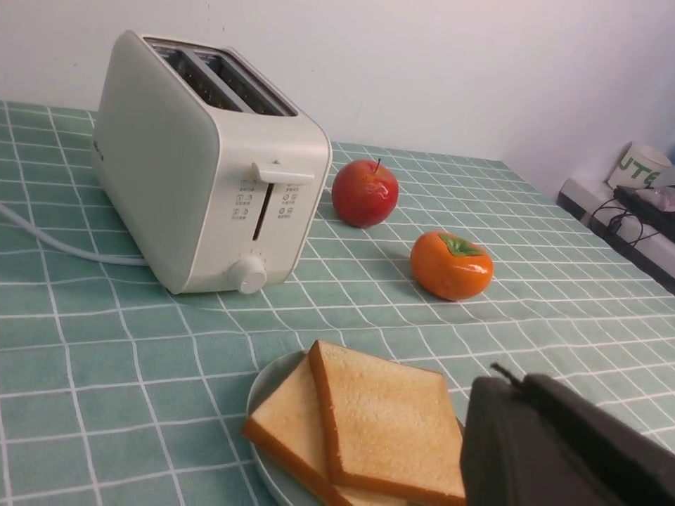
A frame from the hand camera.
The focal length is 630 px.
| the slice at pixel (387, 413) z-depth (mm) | 437 |
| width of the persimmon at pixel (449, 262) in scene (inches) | 3.3 |
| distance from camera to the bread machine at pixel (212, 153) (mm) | 454 |
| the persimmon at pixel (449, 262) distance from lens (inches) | 25.3 |
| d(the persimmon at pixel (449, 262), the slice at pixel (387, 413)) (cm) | 25.1 |
